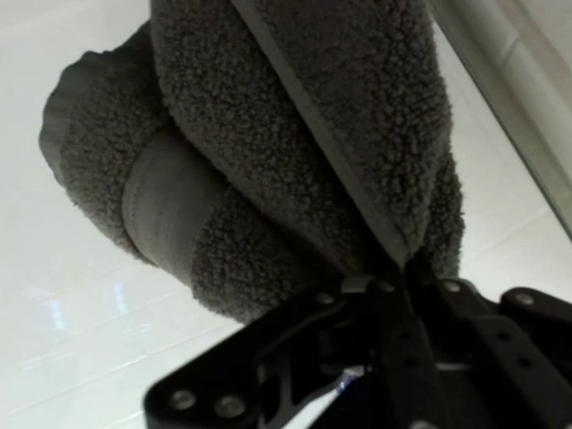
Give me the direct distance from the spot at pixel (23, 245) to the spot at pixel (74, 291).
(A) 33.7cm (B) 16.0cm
(B)
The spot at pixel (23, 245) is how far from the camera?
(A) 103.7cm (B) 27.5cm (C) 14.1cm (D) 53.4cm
(A)
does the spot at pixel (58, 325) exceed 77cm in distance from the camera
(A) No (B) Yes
(B)
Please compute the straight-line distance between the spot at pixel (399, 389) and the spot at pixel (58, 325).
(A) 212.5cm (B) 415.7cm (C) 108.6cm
(C)
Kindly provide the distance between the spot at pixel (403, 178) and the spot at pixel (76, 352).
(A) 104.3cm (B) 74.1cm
(A)
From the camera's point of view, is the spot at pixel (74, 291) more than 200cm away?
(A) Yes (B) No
(B)
